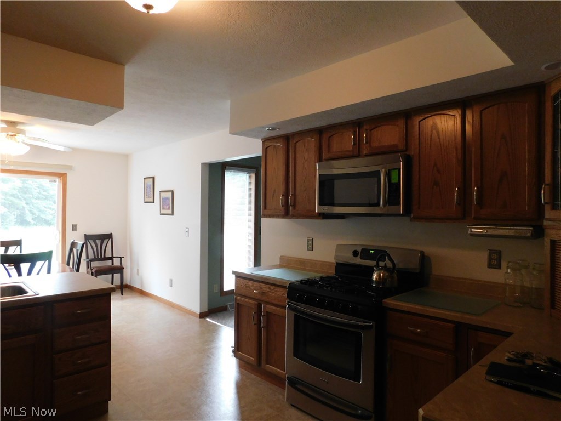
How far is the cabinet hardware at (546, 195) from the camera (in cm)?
191.0
